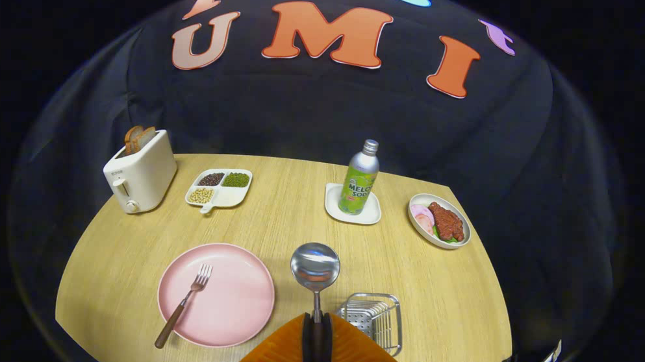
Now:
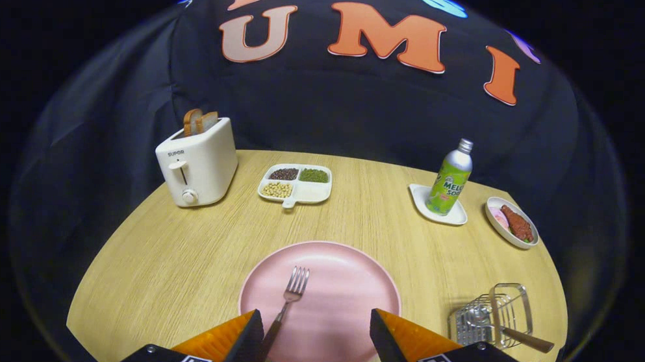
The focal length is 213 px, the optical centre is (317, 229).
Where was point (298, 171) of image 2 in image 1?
[223, 176]
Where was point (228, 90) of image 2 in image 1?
[176, 95]
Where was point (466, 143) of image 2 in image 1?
[370, 145]
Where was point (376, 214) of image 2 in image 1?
[283, 215]
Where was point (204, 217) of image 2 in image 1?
[145, 222]
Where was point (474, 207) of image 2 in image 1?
[397, 205]
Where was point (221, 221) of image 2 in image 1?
[156, 225]
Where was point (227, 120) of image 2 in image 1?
[163, 133]
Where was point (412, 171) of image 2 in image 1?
[339, 169]
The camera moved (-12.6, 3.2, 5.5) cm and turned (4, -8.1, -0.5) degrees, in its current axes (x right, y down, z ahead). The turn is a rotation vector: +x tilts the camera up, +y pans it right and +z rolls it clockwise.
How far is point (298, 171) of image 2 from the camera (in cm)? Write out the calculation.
Match in image 1: (223, 176)
Lens distortion: too large to triangulate
Estimated depth: about 49.3 cm
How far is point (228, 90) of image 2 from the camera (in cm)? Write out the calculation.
Match in image 1: (176, 95)
Lens distortion: too large to triangulate
Estimated depth: about 53.4 cm
